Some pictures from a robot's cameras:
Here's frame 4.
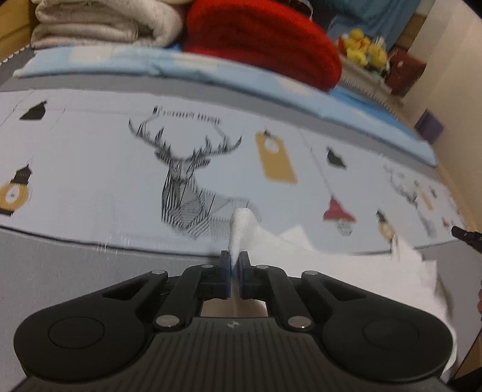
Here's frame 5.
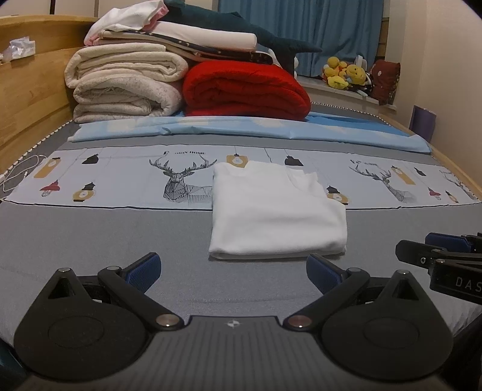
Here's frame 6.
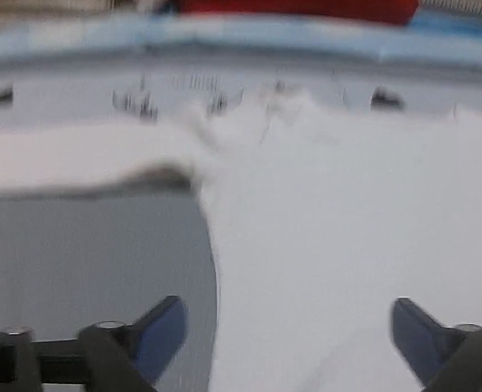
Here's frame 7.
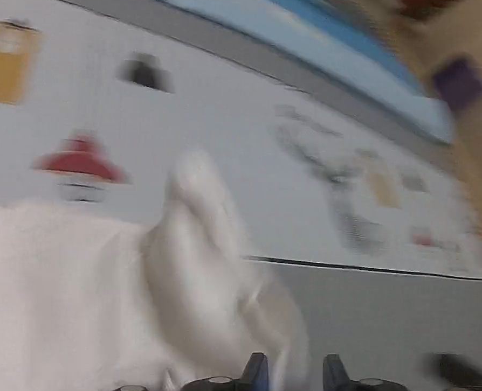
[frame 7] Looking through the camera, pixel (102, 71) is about 16.0 inches away.
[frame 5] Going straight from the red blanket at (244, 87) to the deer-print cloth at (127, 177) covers 23.6 inches.
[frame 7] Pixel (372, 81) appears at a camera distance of 35.2 inches.
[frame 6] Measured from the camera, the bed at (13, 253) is 13.9 inches away.
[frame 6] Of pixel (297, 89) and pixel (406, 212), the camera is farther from pixel (297, 89).
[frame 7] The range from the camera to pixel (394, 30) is 57.9 inches.
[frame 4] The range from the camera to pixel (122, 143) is 11.0 inches.
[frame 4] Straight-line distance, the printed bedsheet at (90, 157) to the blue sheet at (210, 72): 14.6 inches.
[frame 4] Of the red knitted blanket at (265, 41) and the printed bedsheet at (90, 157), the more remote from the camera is the red knitted blanket.
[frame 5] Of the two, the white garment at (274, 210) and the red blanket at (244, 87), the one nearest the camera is the white garment.
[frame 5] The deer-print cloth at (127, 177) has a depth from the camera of 20.0 inches.
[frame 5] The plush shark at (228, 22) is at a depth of 32.2 inches.
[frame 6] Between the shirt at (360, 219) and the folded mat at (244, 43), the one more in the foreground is the shirt.
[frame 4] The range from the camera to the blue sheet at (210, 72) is 18.9 inches.
